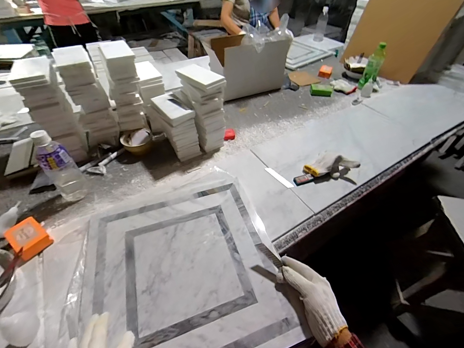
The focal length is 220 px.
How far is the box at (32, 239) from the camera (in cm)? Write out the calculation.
Opposite edges: (12, 249), (43, 227)
Physical size ≈ 8.8 cm
Size in the image = √((43 - 12)² + (249 - 227)²) = 38 px
Distance = focal length × physical size / size in the image = 220 × 8.8 / 38 = 50.9 cm
